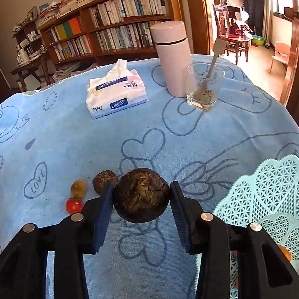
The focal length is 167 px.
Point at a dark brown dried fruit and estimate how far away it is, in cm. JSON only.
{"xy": [142, 196], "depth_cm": 10.6}
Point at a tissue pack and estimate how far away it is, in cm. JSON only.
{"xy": [115, 94], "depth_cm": 32.6}
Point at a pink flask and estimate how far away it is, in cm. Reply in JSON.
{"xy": [172, 56], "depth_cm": 27.3}
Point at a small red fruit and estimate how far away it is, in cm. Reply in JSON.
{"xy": [73, 206], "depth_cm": 20.9}
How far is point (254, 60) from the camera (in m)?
2.084
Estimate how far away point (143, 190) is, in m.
0.108
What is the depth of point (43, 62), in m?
1.639
